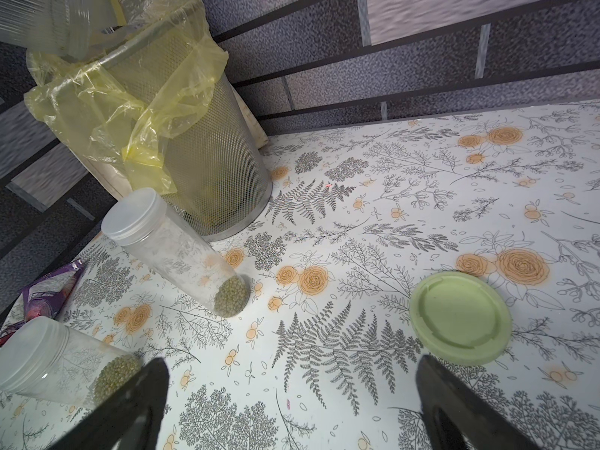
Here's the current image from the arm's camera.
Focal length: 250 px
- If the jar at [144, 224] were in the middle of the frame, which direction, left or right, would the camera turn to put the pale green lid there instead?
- Right.
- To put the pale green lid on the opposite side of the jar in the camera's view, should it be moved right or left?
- Left.
